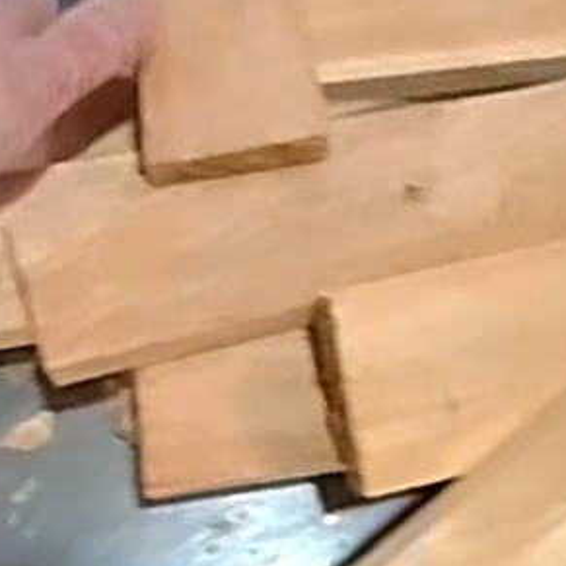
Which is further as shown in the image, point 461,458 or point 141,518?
point 141,518

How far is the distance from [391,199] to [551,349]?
0.08 metres

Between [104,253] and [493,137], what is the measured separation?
154 millimetres

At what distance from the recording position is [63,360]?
422mm

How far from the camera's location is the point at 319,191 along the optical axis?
0.45 m

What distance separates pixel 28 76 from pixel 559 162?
19.8 centimetres

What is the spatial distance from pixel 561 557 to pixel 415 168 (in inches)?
5.70

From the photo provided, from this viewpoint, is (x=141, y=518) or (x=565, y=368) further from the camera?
(x=141, y=518)

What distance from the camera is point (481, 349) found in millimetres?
419

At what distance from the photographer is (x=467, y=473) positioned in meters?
0.41

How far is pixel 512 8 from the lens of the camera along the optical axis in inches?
20.52

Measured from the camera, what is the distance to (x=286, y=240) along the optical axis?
438mm

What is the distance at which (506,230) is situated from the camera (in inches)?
17.54

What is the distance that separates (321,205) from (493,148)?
0.231 ft

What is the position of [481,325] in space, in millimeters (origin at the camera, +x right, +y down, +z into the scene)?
(67, 14, 419)

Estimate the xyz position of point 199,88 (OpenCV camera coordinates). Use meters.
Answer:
(-0.032, -0.074, 0.454)

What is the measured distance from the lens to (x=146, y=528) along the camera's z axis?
481 millimetres

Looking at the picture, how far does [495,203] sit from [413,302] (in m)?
0.06

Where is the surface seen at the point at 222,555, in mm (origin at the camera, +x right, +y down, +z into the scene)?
(-23, 104, 479)

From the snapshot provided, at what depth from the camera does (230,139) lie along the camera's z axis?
447 millimetres
